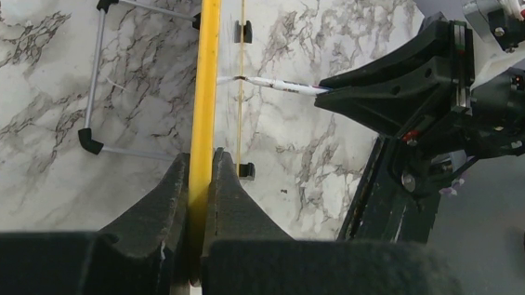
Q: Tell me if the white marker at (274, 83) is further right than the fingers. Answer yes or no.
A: Yes
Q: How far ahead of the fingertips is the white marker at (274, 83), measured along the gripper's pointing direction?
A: 24.5 cm
